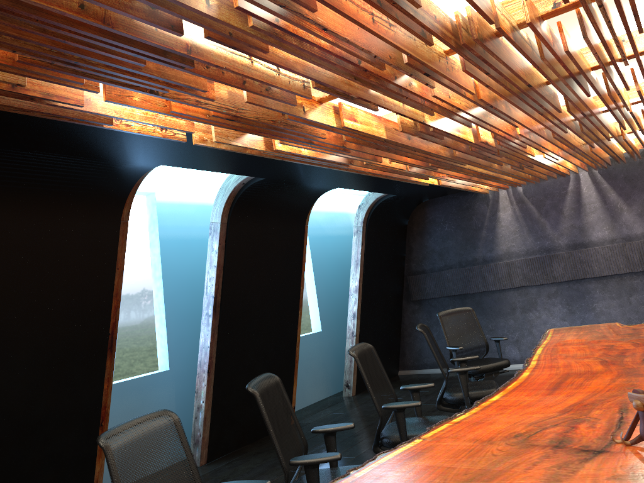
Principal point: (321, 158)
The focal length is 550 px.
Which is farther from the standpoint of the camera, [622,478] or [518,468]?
[518,468]

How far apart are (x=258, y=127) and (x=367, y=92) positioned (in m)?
0.86

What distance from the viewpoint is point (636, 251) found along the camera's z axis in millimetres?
8311

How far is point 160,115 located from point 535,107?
304cm

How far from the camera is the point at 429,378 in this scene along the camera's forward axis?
9.42m

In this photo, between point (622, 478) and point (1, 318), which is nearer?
point (622, 478)

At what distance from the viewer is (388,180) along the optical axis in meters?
7.54

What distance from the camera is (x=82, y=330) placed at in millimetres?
5003

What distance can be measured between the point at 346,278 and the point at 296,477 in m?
7.02

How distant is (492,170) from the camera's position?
7339 millimetres

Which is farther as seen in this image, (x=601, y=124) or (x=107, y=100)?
(x=601, y=124)

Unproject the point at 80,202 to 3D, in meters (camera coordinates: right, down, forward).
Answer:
(-2.16, 0.39, 4.93)

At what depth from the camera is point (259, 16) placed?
2457mm

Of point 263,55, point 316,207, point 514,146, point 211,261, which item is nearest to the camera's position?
point 263,55

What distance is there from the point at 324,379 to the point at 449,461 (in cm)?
697

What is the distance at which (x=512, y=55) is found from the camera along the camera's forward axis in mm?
3716

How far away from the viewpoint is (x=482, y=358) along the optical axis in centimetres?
701

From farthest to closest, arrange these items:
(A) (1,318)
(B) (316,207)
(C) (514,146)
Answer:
(B) (316,207), (C) (514,146), (A) (1,318)

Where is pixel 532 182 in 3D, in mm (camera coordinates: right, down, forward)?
(3458, 383, 9066)

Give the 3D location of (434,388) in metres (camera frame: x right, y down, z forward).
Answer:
(1.75, 3.55, 8.54)

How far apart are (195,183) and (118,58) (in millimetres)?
5402

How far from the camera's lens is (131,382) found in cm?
631

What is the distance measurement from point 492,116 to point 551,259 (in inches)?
194
